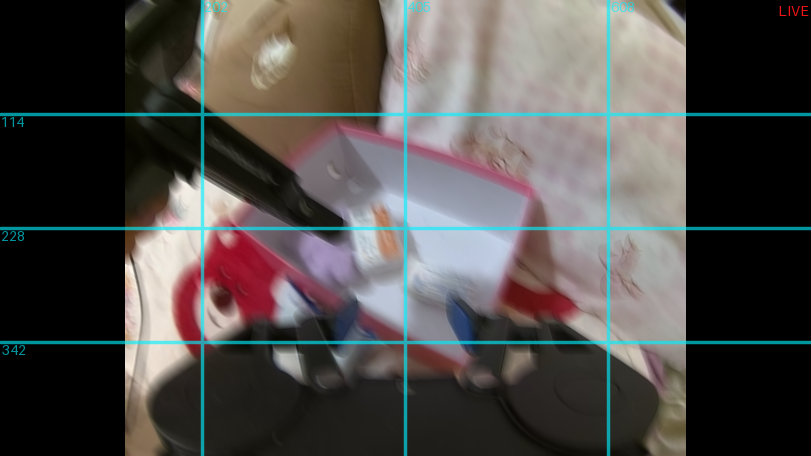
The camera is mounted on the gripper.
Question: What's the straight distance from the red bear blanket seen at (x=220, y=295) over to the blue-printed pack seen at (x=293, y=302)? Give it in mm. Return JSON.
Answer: {"value_mm": 153}

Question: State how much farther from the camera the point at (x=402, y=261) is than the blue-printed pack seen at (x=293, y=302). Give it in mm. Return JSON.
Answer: {"value_mm": 42}

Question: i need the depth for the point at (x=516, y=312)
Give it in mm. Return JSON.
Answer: {"value_mm": 289}

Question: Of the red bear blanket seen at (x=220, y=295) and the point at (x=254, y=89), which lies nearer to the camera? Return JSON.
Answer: {"value": "red bear blanket seen at (x=220, y=295)"}

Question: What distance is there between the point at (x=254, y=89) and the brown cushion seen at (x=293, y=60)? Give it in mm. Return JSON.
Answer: {"value_mm": 129}

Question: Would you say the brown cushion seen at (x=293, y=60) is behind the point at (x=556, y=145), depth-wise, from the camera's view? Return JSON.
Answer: {"value": true}

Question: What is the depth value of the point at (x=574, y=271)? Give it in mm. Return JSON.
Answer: {"value_mm": 265}

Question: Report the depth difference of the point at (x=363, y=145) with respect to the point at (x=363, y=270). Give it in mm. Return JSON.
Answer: {"value_mm": 46}

